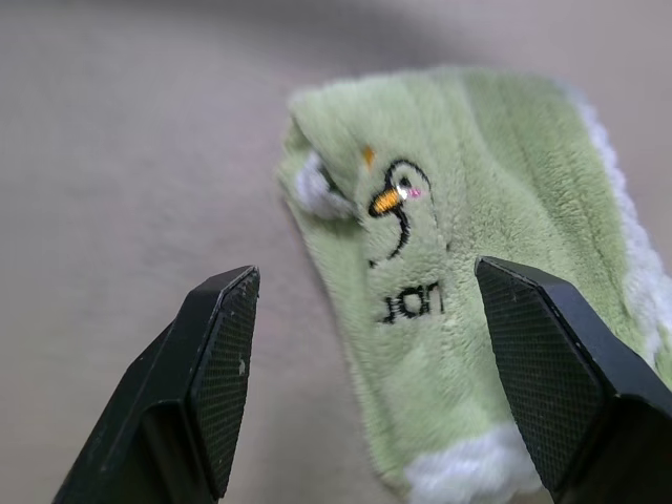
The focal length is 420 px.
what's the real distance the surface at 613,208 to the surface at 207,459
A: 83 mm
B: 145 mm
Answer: B
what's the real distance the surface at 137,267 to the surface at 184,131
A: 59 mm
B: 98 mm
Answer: A
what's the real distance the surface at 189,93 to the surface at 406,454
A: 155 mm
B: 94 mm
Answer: A
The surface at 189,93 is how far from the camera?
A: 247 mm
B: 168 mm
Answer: B
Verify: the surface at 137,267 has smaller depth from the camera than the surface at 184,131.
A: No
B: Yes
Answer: B
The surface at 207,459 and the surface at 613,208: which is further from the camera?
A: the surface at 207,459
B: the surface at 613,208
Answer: B
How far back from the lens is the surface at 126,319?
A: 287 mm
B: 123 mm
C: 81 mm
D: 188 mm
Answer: B
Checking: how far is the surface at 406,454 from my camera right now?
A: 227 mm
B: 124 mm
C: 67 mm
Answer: B
